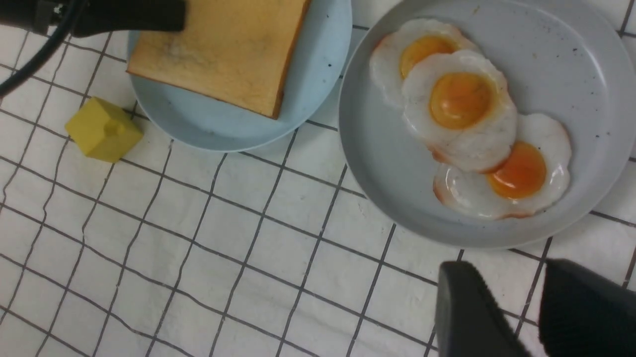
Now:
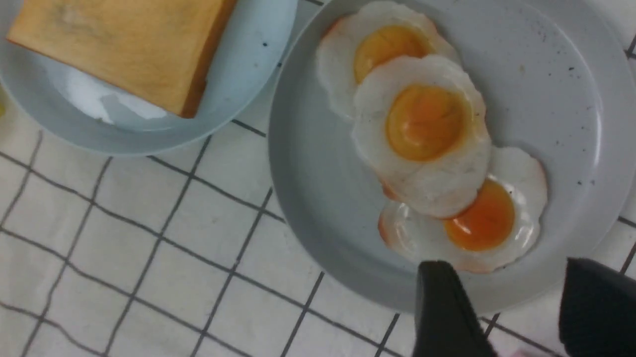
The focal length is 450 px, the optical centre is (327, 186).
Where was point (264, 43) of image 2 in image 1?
[329, 64]
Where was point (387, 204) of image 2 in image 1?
[438, 170]
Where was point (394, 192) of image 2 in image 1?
[442, 154]
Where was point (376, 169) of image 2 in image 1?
[426, 140]
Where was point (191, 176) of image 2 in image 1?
[282, 167]
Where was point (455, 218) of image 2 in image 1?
[495, 171]
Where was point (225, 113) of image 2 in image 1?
[304, 115]
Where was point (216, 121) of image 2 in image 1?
[298, 121]
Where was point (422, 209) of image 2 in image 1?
[466, 166]
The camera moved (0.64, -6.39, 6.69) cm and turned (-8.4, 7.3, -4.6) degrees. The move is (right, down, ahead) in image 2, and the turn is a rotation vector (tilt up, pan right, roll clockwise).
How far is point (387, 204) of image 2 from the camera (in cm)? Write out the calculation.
In image 1: (438, 170)
Lens distortion: small
With the camera's turn undone = (438, 170) rotated by (8.4, -7.3, 4.6) degrees = (383, 111)
Parallax in y = 111 - 204 = -93 px
Pixels from centre = 111 - 186 = -75 px
Depth = (focal length · move down - pixels from centre · move ahead) / parallax = (450 · (-6.39) - (-75) · 6.69) / (-93) = (-2875.5 - (-501.75)) / (-93) = -2373.75 / (-93) = 25.5 cm
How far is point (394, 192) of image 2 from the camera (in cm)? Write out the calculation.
In image 1: (442, 154)
Lens distortion: small
With the camera's turn undone = (442, 154) rotated by (8.4, -7.3, 4.6) degrees = (389, 95)
Parallax in y = 95 - 192 = -97 px
Pixels from centre = 95 - 186 = -91 px
Depth = (focal length · move down - pixels from centre · move ahead) / parallax = (450 · (-6.39) - (-91) · 6.69) / (-97) = (-2875.5 - (-608.79)) / (-97) = -2266.71 / (-97) = 23.4 cm
